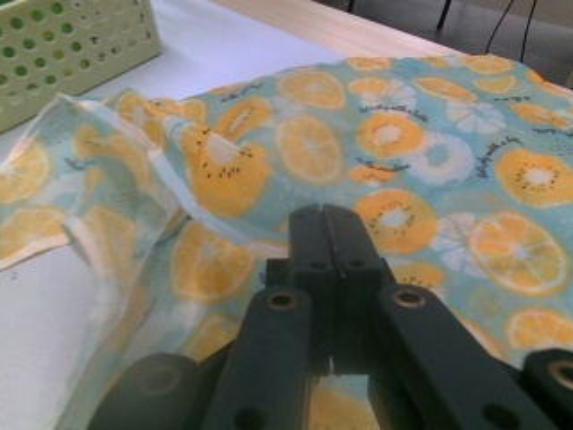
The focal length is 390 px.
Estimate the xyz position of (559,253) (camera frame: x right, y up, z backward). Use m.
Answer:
(0.143, -0.020, -0.202)

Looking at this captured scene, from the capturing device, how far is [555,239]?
207mm

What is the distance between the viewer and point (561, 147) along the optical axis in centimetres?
24.8

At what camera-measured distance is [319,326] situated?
79mm

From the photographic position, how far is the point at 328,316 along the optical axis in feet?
0.265

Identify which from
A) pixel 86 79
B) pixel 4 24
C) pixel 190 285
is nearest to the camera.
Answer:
pixel 190 285

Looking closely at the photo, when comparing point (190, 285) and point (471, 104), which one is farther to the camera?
point (471, 104)

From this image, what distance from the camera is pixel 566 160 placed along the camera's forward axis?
240 mm

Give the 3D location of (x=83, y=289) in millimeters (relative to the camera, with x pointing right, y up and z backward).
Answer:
(-111, -40, -211)

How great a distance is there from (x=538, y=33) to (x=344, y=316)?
4.800 ft

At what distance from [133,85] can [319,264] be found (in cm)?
31.5

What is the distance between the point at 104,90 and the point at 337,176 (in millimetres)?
225

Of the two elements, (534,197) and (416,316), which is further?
(534,197)

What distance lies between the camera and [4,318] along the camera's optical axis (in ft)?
0.673

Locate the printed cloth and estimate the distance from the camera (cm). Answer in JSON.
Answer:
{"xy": [409, 162], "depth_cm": 24.9}

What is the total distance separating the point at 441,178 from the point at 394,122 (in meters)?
0.057

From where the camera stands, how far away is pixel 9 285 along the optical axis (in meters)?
0.217

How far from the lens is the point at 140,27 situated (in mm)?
336
